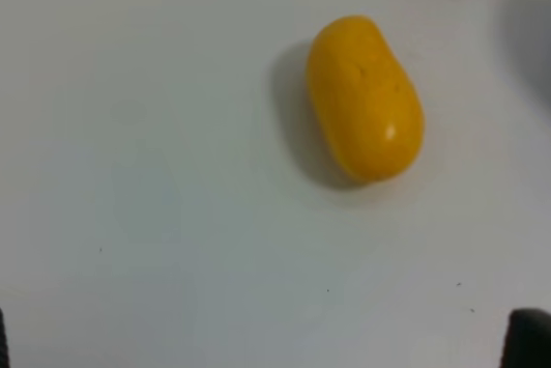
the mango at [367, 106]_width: 2 inches.
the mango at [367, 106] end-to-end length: 4 inches.
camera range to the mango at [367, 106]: 14 inches.
